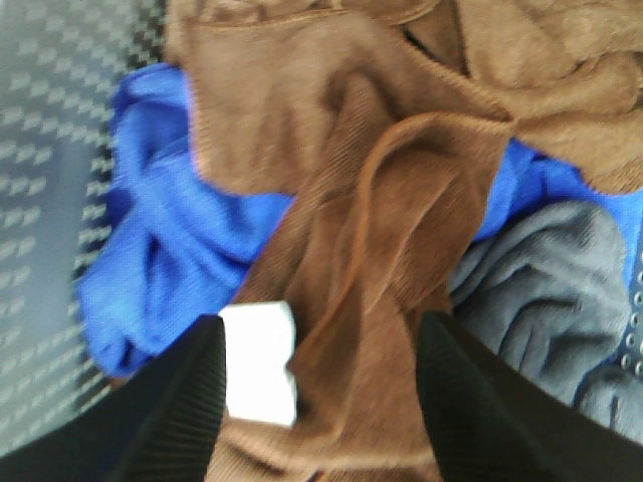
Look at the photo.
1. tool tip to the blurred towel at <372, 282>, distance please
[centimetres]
5.6 centimetres
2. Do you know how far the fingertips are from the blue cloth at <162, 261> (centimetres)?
11.4 centimetres
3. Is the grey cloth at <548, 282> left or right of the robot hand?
Right
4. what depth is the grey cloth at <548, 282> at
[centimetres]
21.9 centimetres
